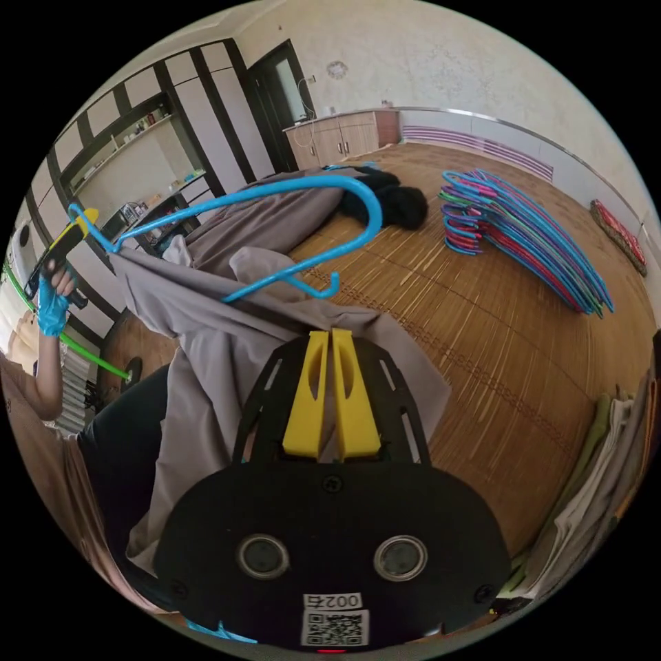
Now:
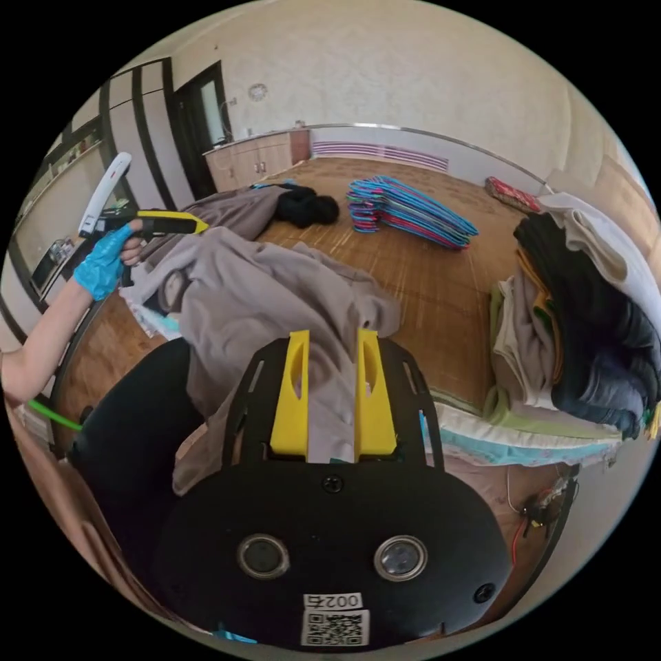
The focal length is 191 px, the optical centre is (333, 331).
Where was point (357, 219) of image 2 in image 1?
[451, 231]
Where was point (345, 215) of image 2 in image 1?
[435, 220]
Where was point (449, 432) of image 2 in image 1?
hidden
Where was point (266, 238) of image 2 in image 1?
[321, 239]
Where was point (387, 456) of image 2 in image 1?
on the gripper
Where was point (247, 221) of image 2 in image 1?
[300, 213]
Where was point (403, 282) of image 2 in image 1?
[501, 368]
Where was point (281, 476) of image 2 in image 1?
on the gripper
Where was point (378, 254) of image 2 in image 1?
[475, 299]
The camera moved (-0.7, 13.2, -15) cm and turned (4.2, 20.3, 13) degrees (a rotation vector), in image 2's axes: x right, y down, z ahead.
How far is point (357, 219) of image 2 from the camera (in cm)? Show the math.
Match in image 1: (451, 231)
Lens distortion: too large to triangulate
Depth by eye ~ 50.2 cm
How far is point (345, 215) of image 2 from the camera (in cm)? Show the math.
Match in image 1: (435, 220)
Lens distortion: too large to triangulate
Depth by eye ~ 60.7 cm
